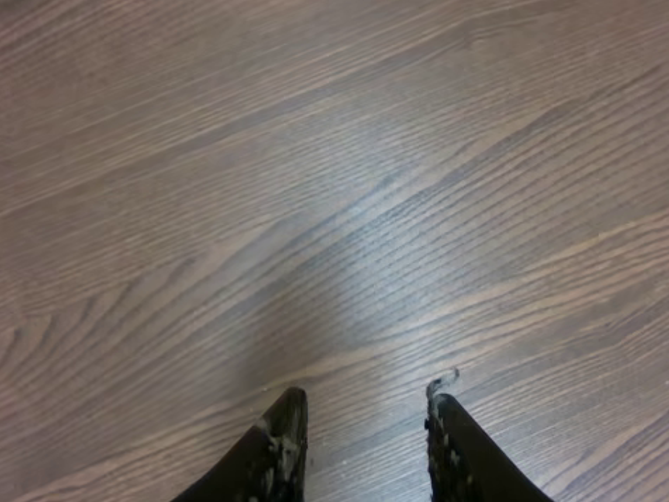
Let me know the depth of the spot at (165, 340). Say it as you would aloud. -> Thirty-eight centimetres.
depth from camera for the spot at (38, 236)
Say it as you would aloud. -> Thirty-nine centimetres.
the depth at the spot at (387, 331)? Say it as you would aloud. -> Thirty-eight centimetres.
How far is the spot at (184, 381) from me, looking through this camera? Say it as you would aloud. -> Thirty-eight centimetres.
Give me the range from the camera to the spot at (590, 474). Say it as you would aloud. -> Thirty-seven centimetres.
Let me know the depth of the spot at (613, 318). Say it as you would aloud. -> Thirty-eight centimetres.
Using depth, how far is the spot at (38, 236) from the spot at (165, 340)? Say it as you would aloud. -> Thirteen centimetres.
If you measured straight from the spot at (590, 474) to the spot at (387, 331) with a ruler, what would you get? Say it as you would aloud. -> Twenty-one centimetres.
